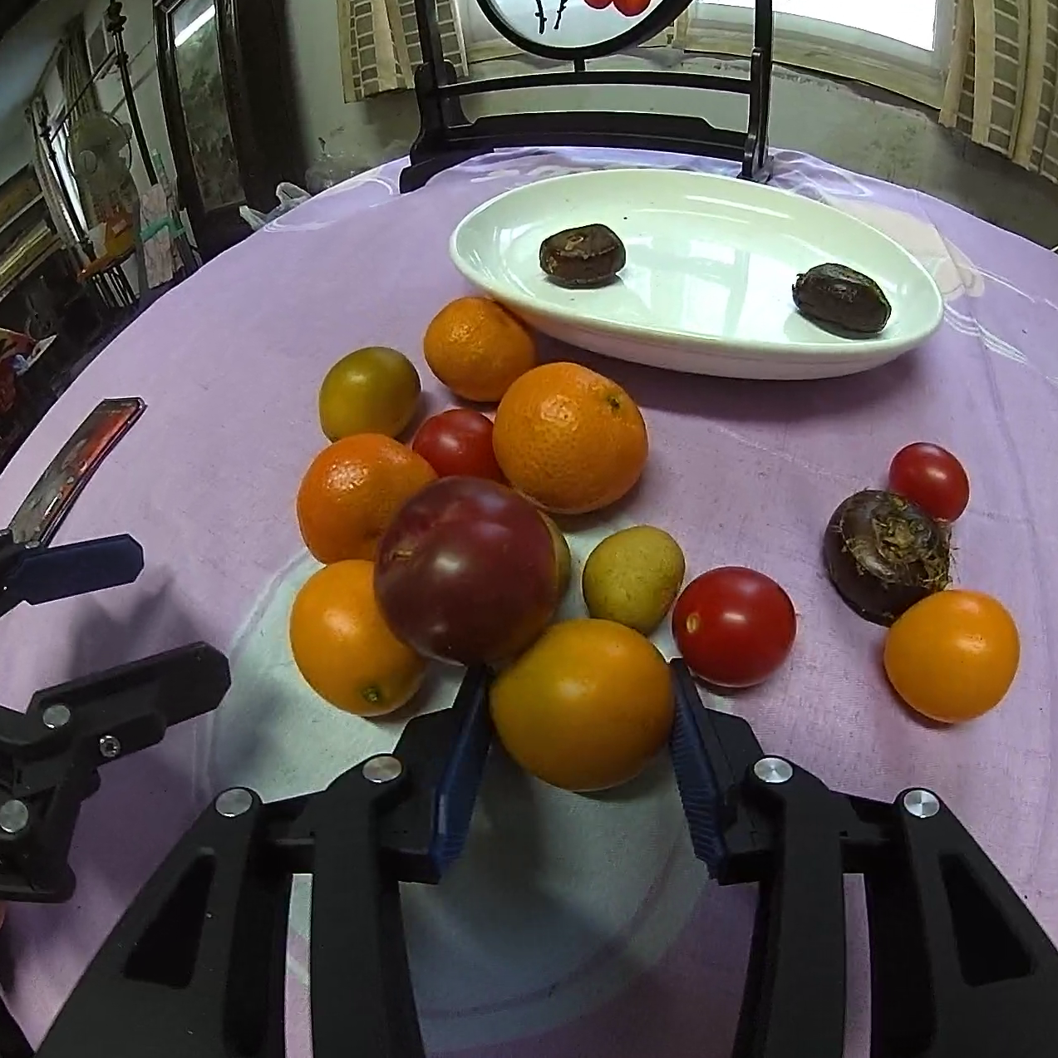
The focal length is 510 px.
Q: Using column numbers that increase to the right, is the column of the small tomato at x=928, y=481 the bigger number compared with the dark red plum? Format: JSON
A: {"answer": "yes"}
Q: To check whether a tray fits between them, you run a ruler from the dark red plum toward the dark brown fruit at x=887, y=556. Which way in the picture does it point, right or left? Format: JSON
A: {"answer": "right"}
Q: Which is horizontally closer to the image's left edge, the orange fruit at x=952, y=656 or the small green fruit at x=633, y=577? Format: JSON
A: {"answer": "the small green fruit"}
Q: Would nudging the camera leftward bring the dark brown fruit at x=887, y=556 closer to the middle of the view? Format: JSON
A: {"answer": "no"}
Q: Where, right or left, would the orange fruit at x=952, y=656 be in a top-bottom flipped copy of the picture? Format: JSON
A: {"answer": "right"}
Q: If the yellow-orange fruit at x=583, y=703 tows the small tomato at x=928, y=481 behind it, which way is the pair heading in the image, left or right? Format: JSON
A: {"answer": "left"}
